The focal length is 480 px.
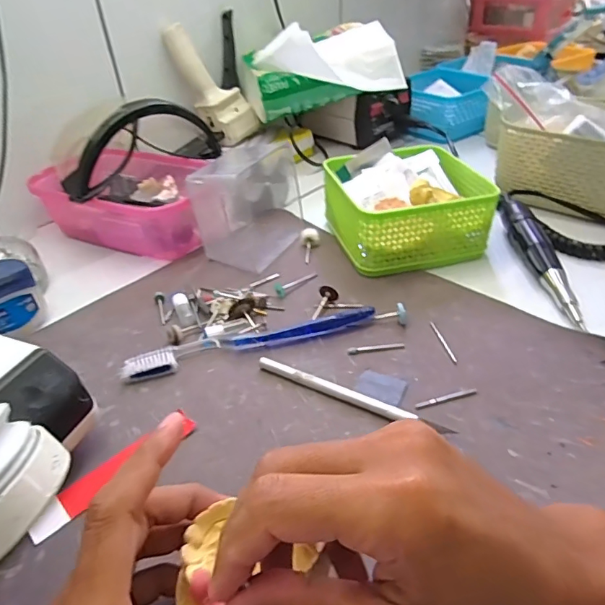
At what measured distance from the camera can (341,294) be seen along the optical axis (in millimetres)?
410

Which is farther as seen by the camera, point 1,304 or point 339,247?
point 339,247

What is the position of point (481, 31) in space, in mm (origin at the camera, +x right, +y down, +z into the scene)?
(376, -571, 1003)

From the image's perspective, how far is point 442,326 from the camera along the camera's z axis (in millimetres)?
368

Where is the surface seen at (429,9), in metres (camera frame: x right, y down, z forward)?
(0.233, -0.539, 0.877)

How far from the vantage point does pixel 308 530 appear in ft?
0.466

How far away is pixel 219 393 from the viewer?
0.324 m

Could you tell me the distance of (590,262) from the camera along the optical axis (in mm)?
430

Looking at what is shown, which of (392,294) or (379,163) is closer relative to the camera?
(392,294)

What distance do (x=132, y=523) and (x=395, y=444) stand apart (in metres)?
0.097

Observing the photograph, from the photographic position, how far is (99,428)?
0.304 metres

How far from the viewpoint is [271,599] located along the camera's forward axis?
159 millimetres

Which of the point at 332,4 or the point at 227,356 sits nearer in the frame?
the point at 227,356

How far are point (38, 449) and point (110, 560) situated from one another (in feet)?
0.151

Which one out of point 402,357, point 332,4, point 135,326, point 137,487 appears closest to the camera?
point 137,487

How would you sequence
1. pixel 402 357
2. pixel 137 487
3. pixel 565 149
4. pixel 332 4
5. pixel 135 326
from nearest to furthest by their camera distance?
1. pixel 137 487
2. pixel 402 357
3. pixel 135 326
4. pixel 565 149
5. pixel 332 4

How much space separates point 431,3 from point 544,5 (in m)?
0.258

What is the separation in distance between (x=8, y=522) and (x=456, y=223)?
0.373 meters

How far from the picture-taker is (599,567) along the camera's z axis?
0.167m

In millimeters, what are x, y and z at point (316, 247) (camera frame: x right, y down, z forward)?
(14, -54, 469)

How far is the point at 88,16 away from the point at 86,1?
1.4 centimetres

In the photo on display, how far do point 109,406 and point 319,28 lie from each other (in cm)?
67.9

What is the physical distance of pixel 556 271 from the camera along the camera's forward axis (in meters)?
0.391
